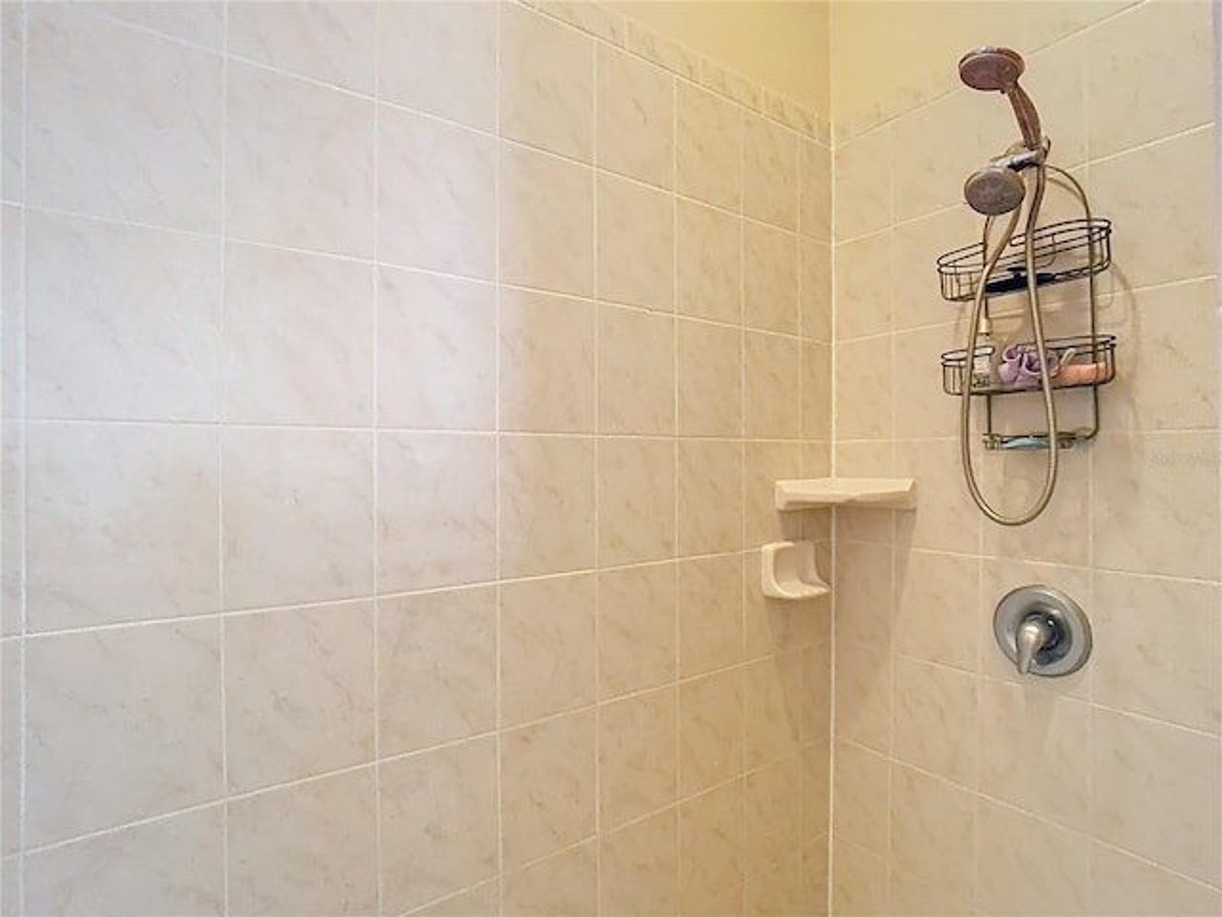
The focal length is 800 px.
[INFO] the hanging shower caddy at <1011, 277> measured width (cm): 31.0
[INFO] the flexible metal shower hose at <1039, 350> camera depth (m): 1.361
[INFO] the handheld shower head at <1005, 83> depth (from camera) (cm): 129.5
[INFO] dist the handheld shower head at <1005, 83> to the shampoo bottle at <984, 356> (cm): 45.9
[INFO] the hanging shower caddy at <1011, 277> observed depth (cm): 146.5
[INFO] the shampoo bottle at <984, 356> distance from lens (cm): 148.1
